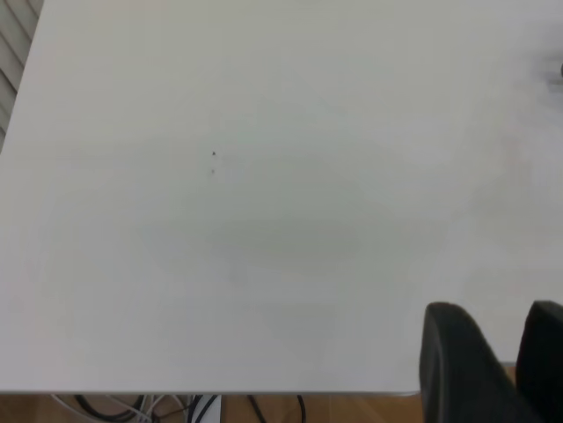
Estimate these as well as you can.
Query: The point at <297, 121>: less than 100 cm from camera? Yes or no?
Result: yes
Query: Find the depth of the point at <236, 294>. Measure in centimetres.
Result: 49 cm
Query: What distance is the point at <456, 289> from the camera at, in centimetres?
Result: 49 cm
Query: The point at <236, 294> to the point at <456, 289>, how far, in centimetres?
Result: 20 cm
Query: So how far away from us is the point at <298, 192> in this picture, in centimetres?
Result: 54 cm
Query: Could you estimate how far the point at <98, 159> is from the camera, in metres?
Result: 0.55 m
